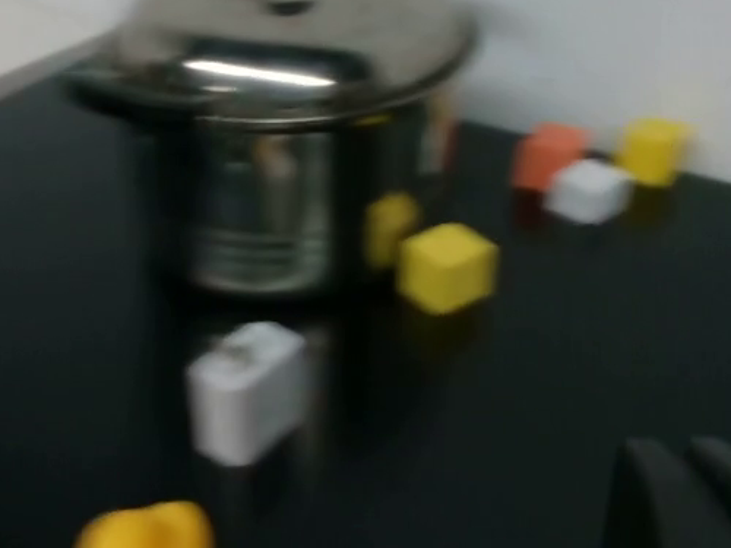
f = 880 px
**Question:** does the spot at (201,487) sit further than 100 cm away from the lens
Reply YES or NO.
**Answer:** NO.

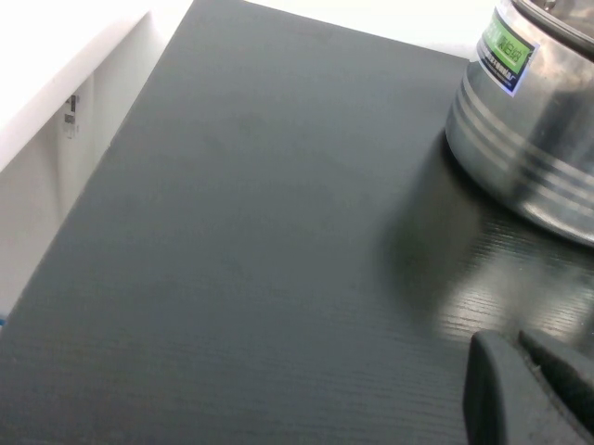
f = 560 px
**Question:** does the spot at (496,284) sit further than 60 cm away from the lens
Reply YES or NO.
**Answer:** NO.

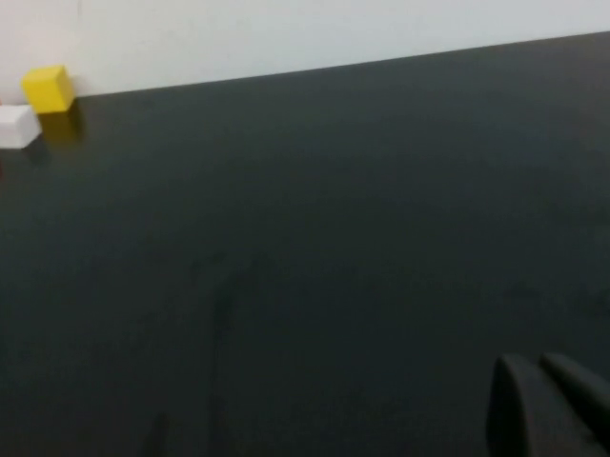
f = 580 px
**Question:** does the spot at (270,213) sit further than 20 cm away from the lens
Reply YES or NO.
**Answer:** YES.

